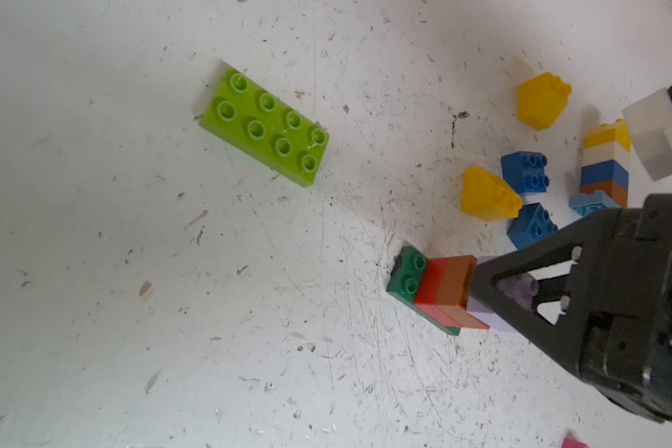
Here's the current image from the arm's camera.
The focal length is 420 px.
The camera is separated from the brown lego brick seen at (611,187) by 39.2 centimeters.
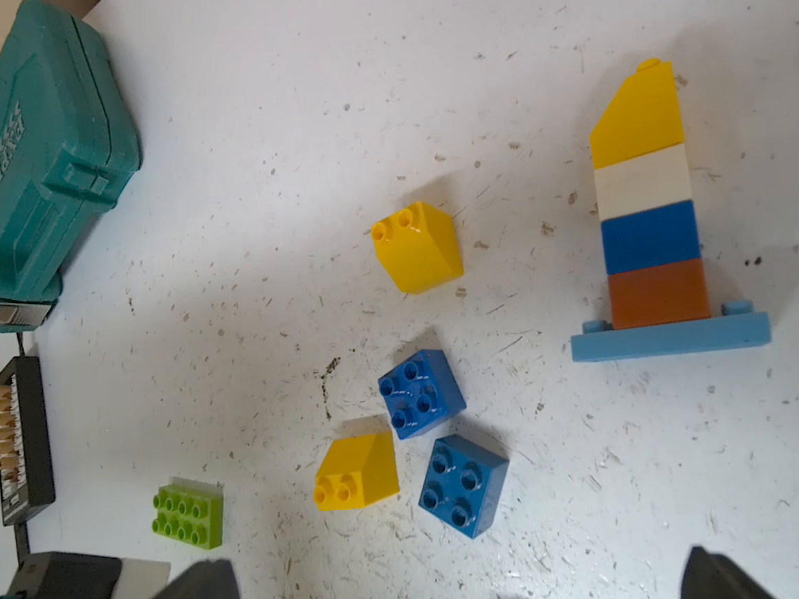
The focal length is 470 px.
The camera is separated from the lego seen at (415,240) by 22.3 centimeters.
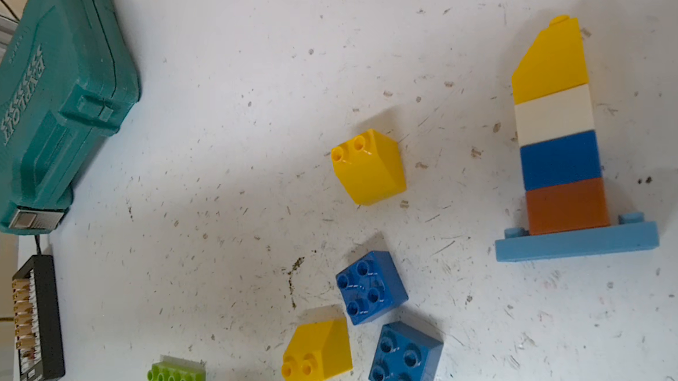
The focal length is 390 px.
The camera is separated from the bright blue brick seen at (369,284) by 23.1 centimeters.
